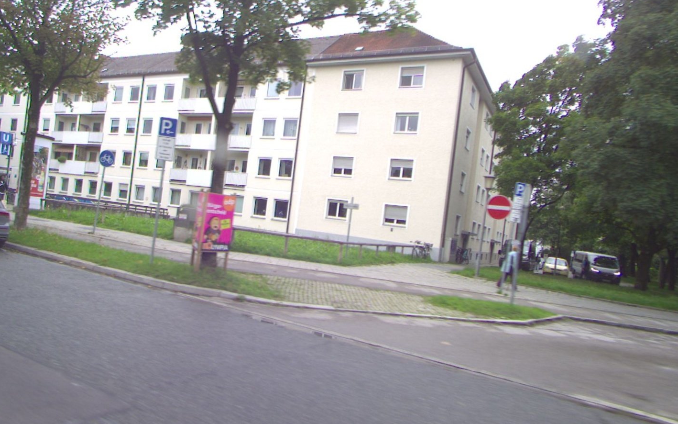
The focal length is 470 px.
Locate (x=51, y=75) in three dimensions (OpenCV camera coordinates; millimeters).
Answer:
(-8678, -3956, 13625)

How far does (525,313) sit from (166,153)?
29.8 ft

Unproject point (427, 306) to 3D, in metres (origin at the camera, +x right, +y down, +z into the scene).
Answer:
(2.07, 2.14, 11.30)

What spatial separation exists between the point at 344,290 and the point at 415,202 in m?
19.7

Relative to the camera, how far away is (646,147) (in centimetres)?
1602

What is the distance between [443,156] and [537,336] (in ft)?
70.0

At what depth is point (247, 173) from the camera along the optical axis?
119ft

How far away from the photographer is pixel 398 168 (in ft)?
114

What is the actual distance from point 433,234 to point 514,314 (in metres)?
18.7

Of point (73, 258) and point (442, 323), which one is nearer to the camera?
point (442, 323)

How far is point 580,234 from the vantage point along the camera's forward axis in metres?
33.3

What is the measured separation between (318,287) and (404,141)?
21.1 meters

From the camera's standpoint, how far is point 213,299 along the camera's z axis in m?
8.80

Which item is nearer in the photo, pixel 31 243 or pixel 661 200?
pixel 31 243

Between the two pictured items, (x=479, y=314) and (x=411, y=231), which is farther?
(x=411, y=231)

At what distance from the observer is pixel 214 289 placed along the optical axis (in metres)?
9.16

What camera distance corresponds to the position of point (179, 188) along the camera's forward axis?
39.2m

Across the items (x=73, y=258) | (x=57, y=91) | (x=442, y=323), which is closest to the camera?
(x=442, y=323)

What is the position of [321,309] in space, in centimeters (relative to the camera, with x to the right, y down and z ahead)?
(-36, 185, 919)

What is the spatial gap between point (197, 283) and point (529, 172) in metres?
22.0

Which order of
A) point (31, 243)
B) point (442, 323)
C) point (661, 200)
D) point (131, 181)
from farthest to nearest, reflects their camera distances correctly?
point (131, 181) > point (661, 200) > point (31, 243) > point (442, 323)

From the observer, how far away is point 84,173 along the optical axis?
44424mm

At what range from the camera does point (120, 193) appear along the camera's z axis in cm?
4246
